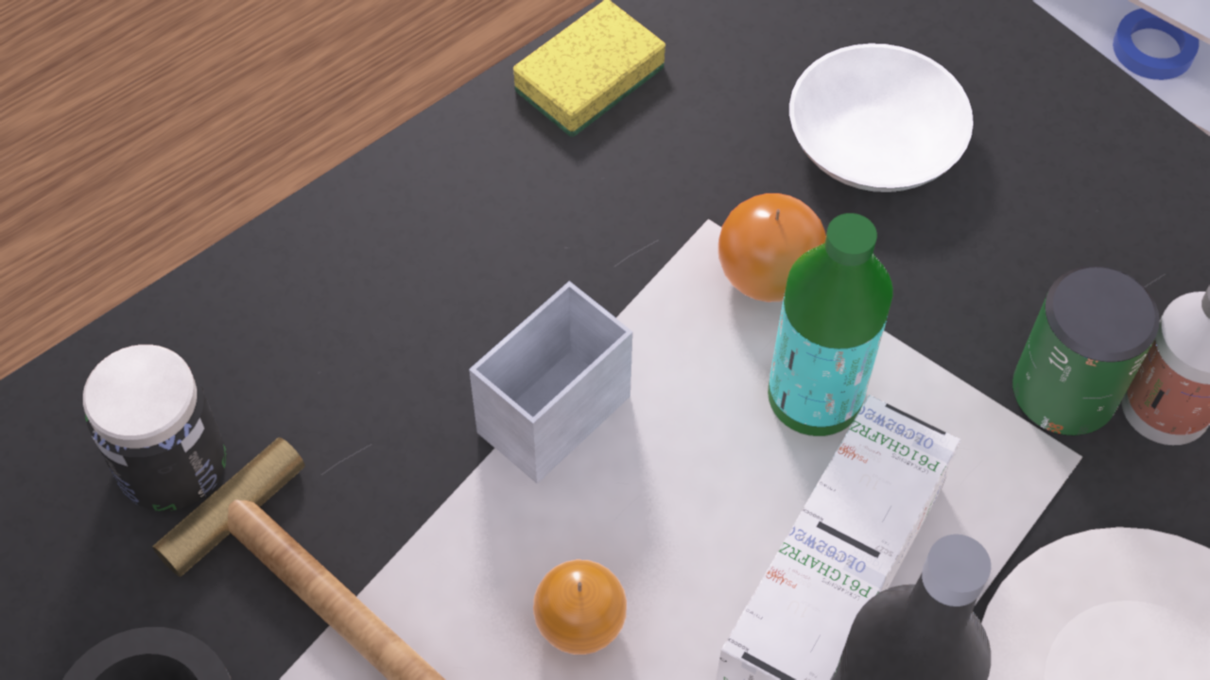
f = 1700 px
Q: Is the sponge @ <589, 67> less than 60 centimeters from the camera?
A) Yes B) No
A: B
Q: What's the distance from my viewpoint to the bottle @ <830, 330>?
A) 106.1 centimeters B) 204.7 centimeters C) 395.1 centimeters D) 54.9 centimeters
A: A
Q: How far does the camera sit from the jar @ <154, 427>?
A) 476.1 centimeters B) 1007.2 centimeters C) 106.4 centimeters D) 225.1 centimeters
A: C
